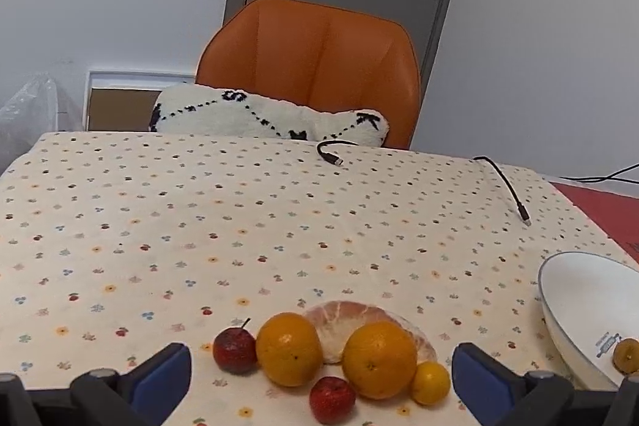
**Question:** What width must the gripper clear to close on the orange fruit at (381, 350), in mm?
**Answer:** ~40 millimetres

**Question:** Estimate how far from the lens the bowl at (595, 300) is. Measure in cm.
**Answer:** ~36.2 centimetres

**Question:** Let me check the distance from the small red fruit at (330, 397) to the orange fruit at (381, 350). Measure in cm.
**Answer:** ~3.6 centimetres

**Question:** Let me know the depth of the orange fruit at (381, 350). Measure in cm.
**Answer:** ~23.2 centimetres

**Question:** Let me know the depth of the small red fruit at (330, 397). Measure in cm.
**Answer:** ~22.2 centimetres

